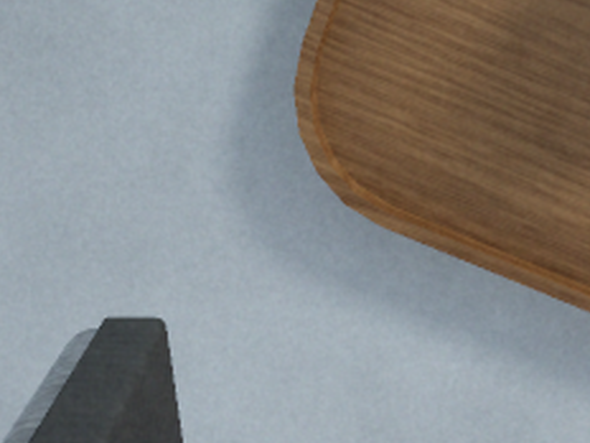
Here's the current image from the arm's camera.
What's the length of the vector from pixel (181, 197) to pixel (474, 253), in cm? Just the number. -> 6.5
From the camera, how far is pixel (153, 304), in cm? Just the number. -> 19.0
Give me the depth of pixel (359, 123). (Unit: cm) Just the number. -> 16.8
